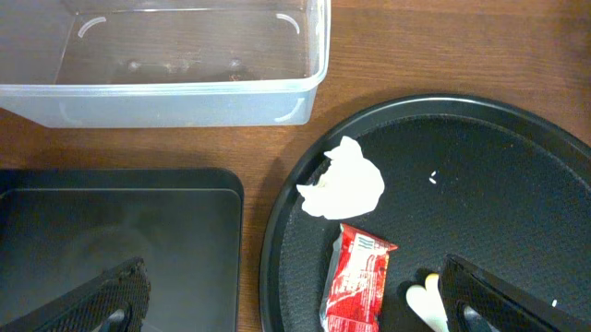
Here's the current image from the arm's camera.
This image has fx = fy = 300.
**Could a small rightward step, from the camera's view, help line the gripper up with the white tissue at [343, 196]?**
Yes.

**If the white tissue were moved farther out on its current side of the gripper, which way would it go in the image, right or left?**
Right.

